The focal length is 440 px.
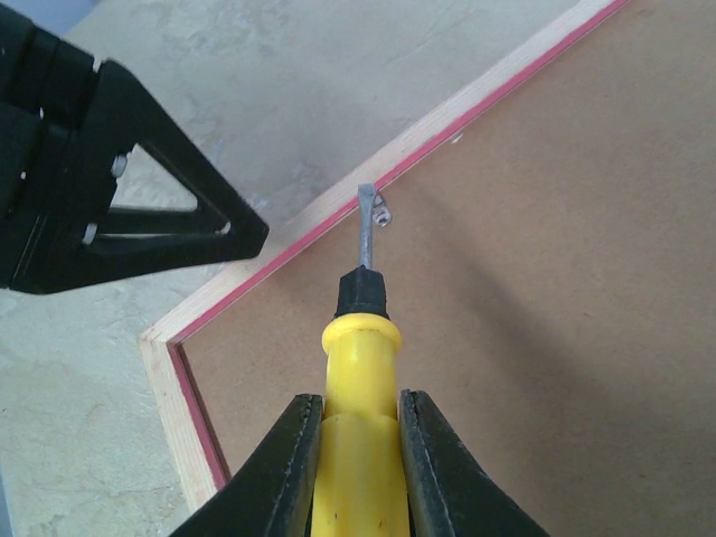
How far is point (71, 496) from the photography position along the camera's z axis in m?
0.203

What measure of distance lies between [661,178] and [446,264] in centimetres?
8.7

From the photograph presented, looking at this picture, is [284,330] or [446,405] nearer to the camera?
[446,405]

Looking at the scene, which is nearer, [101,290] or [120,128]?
[120,128]

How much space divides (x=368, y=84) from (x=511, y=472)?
21.3 centimetres

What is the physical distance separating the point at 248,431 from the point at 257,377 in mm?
22

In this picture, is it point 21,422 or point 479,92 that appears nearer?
point 479,92

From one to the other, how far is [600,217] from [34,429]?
0.290 meters

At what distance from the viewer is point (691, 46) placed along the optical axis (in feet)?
0.605

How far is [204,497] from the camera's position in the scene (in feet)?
0.566

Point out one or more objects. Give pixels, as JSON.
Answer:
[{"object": "yellow-handled screwdriver", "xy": [358, 449]}]

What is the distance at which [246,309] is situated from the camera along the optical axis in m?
0.209

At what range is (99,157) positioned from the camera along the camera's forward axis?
4.69 inches

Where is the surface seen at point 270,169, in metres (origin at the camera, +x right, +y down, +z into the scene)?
(-0.051, -0.056, 0.253)

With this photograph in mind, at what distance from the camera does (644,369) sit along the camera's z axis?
14.0 cm

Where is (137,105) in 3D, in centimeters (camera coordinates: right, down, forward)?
(-6.2, -4.5, 12.2)

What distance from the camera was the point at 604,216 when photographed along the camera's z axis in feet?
0.542

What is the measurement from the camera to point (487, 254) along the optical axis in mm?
176
